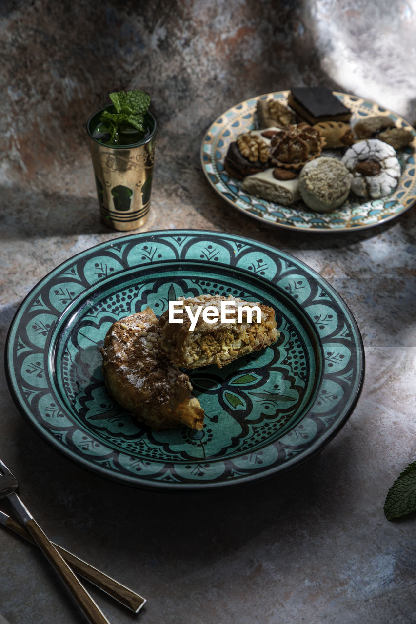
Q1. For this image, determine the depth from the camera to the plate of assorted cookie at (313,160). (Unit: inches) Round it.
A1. About 31 in from the camera.

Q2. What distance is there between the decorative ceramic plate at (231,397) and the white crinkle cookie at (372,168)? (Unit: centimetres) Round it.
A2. Straight line: 29 cm.

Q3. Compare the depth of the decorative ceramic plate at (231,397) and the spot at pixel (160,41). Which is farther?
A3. My answer is the spot at pixel (160,41).

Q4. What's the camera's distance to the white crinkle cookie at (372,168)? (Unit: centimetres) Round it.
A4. Roughly 79 cm from the viewpoint.

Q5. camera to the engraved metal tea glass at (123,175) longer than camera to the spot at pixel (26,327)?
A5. yes

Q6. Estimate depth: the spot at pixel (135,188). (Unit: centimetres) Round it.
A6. Somewhere near 74 cm.

